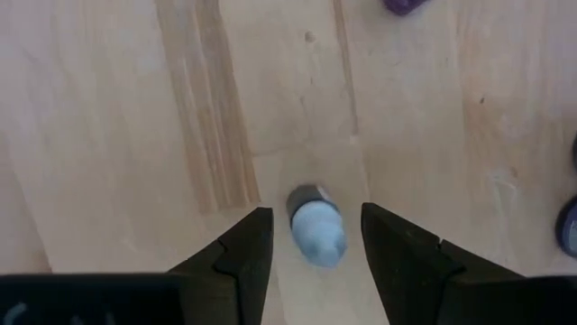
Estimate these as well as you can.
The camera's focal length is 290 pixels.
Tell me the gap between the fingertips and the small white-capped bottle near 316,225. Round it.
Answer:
Roughly 0.02 m
